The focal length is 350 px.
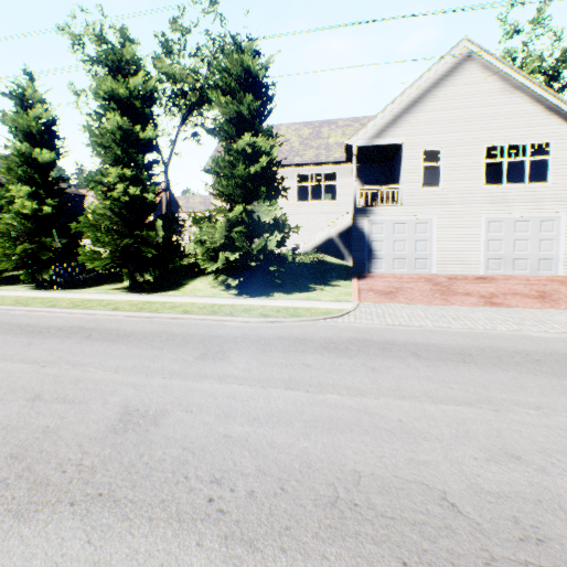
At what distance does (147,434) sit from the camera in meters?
4.69

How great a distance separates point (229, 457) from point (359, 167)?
869 inches

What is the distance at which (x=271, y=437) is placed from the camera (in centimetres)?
468

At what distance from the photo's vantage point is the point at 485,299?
13.8 metres

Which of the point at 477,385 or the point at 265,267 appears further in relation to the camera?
the point at 265,267

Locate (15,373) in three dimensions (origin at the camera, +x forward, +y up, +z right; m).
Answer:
(6.55, -1.70, -5.10)

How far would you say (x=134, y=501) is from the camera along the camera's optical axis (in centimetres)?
355

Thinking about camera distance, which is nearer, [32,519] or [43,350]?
[32,519]

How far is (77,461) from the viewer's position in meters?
4.11

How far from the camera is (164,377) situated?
6.49 meters

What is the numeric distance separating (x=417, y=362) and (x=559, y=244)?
48.5ft

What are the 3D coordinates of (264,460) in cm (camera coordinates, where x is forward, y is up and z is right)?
(422, -202, -24)

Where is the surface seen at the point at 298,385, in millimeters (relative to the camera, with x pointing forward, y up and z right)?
(6218, -1720, 236)

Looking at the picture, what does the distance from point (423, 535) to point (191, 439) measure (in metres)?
2.72

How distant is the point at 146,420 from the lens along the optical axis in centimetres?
502

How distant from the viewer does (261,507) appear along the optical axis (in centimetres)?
353

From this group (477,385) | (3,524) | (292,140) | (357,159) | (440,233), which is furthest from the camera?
(292,140)

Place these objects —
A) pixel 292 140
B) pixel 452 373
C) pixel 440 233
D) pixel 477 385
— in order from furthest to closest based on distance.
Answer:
1. pixel 292 140
2. pixel 440 233
3. pixel 452 373
4. pixel 477 385

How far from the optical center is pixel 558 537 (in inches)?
131

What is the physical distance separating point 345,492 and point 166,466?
6.49ft

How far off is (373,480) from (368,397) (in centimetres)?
193

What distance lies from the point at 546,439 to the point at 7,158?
21.3 meters

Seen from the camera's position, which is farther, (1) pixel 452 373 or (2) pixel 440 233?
(2) pixel 440 233
